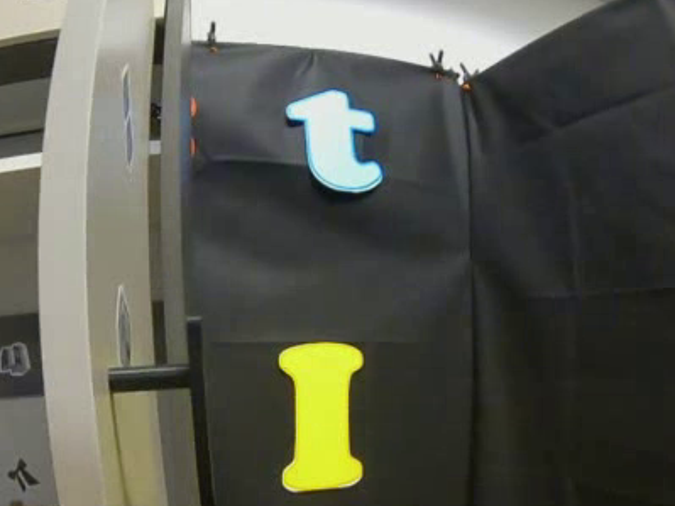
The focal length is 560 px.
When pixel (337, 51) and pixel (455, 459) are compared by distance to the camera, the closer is pixel (455, 459).
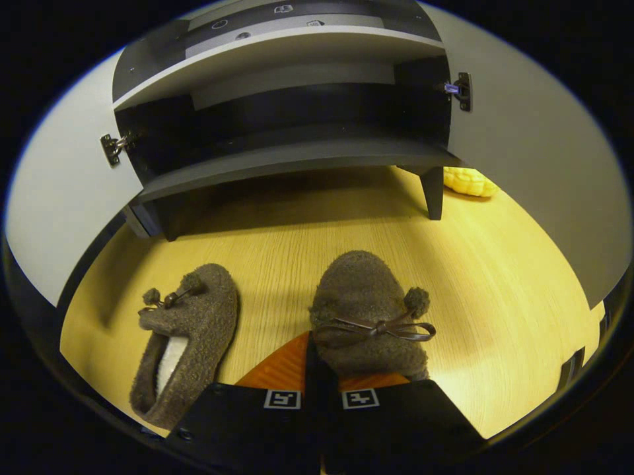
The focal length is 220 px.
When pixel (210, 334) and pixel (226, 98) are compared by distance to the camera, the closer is pixel (210, 334).
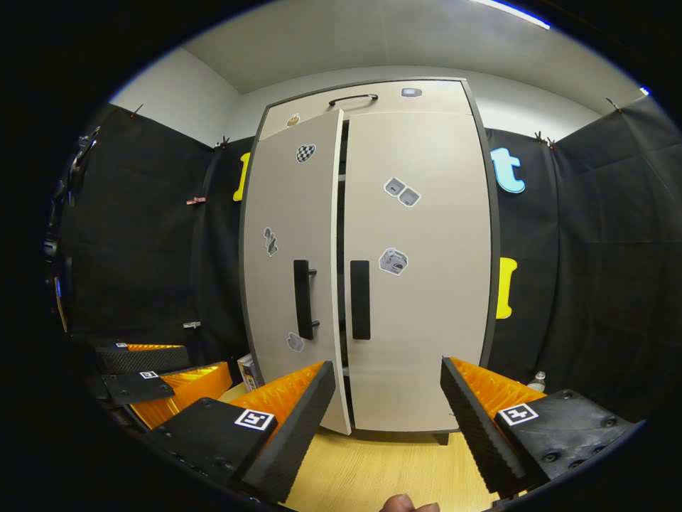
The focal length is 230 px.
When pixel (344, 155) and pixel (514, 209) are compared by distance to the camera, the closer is pixel (344, 155).
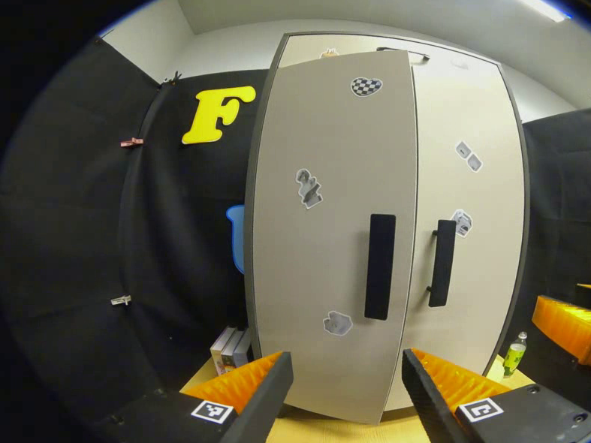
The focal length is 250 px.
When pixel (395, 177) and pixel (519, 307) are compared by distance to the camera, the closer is pixel (395, 177).
